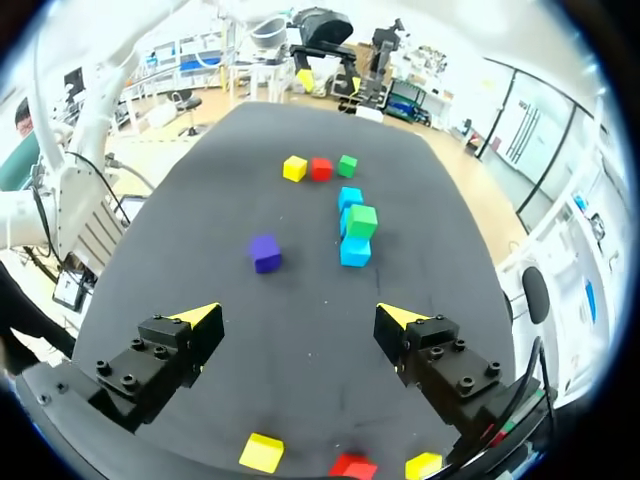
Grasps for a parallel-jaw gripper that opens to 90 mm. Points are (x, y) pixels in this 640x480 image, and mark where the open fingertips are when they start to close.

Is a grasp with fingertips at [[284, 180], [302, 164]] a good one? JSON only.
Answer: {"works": true}

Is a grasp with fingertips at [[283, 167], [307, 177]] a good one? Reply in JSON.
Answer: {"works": true}

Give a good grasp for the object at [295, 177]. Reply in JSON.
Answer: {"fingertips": [[277, 170], [305, 181]]}

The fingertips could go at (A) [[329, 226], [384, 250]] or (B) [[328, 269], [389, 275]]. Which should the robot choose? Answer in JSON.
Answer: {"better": "A", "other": "misses"}

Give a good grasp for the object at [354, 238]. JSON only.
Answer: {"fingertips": [[337, 234], [376, 240]]}

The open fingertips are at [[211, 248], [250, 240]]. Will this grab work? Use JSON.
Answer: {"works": false, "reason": "misses"}

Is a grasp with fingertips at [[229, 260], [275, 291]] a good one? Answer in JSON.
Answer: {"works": false, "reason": "slips"}

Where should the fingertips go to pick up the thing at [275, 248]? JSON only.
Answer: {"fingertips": [[243, 264], [284, 252]]}

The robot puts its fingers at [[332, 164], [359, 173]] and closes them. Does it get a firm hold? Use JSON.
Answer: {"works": true}

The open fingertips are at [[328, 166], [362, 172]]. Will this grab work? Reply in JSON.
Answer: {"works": true}

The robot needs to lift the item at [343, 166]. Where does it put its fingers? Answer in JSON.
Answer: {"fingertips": [[333, 165], [358, 173]]}

